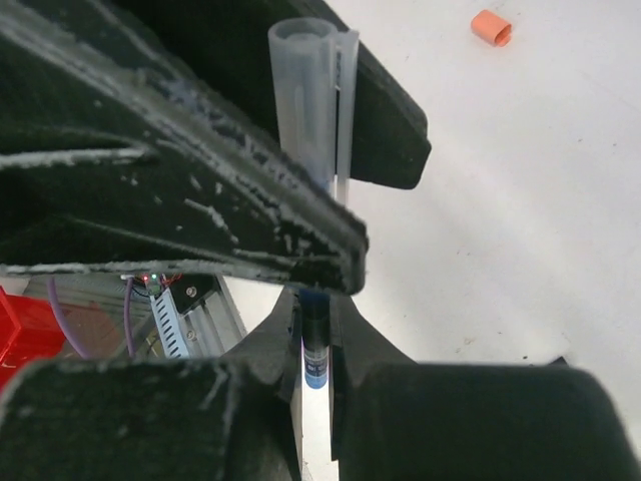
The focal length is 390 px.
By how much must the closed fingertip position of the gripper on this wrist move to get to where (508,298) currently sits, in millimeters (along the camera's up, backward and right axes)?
(-31, -197, 168)

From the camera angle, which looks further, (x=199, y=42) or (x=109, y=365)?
(x=199, y=42)

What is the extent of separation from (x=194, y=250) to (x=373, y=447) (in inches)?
1.60

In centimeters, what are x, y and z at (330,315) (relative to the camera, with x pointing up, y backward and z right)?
(-2.0, -10.9, 0.2)

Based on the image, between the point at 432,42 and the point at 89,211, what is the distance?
0.491m

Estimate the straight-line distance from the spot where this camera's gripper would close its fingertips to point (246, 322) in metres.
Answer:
0.339

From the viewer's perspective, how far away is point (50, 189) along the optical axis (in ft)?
0.222

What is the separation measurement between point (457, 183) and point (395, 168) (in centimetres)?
34.1

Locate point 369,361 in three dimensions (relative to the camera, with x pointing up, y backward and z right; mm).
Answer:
(-23, -75, 9)

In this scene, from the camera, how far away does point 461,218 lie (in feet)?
1.266

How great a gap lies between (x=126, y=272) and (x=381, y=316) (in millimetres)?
346

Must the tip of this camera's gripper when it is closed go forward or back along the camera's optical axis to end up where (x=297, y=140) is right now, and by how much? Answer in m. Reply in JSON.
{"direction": "back", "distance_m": 0.069}

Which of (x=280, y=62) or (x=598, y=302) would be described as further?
(x=598, y=302)

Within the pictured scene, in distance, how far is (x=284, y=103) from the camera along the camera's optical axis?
7.4 centimetres

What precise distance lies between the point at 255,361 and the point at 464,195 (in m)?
0.360

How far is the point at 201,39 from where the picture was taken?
76mm

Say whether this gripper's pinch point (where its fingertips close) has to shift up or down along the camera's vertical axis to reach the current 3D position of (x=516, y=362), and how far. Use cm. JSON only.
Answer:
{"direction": "down", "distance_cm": 8.4}

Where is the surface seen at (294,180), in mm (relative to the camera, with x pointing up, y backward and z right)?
(8, -52, -4)

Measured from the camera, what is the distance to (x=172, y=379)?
3.3cm

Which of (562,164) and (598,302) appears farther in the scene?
(562,164)

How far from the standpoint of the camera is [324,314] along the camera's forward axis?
112mm

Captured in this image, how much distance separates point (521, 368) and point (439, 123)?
0.433 metres

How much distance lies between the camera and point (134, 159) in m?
0.054

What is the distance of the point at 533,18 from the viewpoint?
1.356 ft

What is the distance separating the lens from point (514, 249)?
0.356 m

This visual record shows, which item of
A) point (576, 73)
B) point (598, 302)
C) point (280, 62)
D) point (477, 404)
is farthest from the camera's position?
point (576, 73)

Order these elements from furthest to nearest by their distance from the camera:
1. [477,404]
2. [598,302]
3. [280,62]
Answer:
[598,302] → [280,62] → [477,404]
